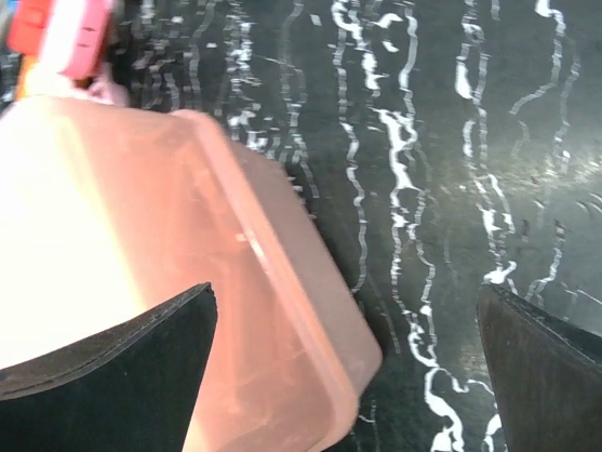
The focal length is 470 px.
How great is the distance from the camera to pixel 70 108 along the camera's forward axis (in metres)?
0.215

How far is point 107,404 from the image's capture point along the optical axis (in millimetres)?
87

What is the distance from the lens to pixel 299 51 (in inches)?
15.26

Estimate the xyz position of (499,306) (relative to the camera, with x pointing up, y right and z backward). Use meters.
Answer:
(-0.022, 0.053, -0.120)

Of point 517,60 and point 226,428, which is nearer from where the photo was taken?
point 226,428

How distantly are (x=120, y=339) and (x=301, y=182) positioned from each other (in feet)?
0.963

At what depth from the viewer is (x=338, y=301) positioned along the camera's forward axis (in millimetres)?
330

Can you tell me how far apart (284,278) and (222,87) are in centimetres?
23.8

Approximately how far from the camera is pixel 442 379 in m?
0.331

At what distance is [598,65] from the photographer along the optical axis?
0.287m

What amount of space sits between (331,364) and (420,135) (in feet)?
0.607

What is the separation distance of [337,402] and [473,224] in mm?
161

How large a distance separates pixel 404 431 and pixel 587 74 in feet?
0.930

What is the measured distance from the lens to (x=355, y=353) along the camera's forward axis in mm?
305

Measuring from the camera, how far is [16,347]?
223mm

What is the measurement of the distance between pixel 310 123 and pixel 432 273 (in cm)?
15.4

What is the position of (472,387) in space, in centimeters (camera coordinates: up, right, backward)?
(-11.6, 12.3, -32.1)

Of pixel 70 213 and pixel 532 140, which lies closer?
pixel 70 213

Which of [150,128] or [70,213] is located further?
[150,128]

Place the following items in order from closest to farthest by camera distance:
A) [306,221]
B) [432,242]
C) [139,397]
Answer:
[139,397], [432,242], [306,221]

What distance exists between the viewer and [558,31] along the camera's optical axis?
299 mm

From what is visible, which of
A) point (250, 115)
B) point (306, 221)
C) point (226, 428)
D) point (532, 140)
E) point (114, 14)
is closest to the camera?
point (226, 428)

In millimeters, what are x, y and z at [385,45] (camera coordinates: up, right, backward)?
(138, 65, -355)
